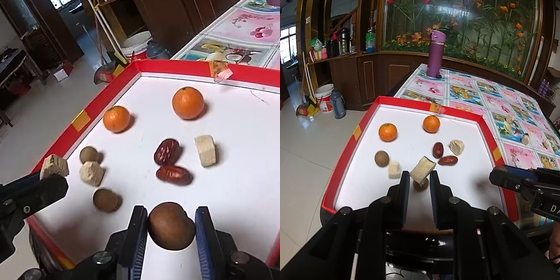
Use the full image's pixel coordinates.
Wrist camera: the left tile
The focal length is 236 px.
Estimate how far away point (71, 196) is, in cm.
23.7
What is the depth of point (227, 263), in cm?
7.7
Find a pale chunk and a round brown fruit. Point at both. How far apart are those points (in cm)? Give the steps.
Pale chunk: pixel (205, 150), depth ≈ 18.8 cm
Round brown fruit: pixel (172, 225), depth ≈ 11.0 cm
Difference in the image plane ≈ 4.5 cm
Depth difference = 18.8 − 11.0 = 7.8 cm
Straight-line distance = √(difference in the image plane² + depth difference²) = √(4.5² + 7.8²) = 9.0 cm
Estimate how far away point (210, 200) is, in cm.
18.3
